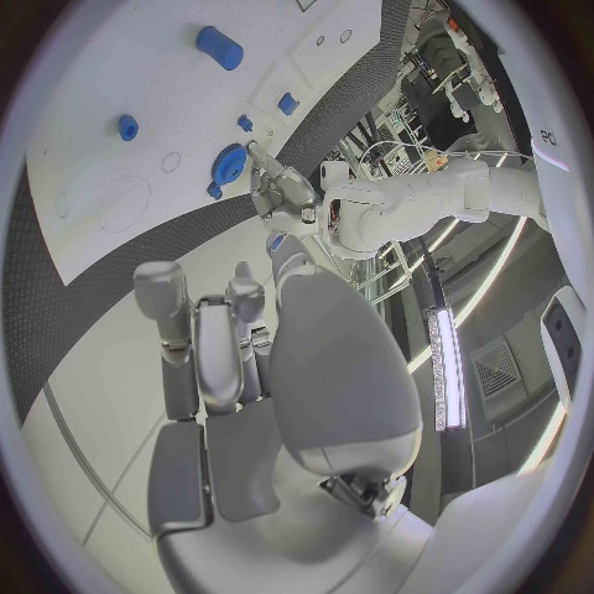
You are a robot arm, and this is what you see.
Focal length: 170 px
(1) For this image, determine the depth of the gear seen at (228, 161). Measure in m.
Solution: Its depth is about 0.202 meters.
(2) Please give distance of the spot at pixel (147, 219) from the gear seen at (228, 161). Measure in m.
Solution: Around 0.129 meters.
(3) Do you think the spot at pixel (185, 160) or the spot at pixel (204, 168) is closer to the camera?
Solution: It looks like the spot at pixel (185, 160) is nearer.
(4) Depth comparison between the spot at pixel (194, 181) and the spot at pixel (171, 224): which is farther?
Solution: The spot at pixel (171, 224).
(5) Along the viewing direction, how far away is the spot at pixel (274, 120) (m)?
Solution: Roughly 0.214 meters from the viewpoint.
(6) Depth reading at the spot at pixel (147, 219) (m)?
Solution: The depth is 0.160 meters.
(7) Could you work out the distance between the spot at pixel (171, 224) and the spot at pixel (204, 168) (m)?
Solution: Straight line: 0.094 meters.
(8) What's the distance from my viewpoint to the spot at pixel (163, 182) (m)?
Solution: Around 0.145 meters.
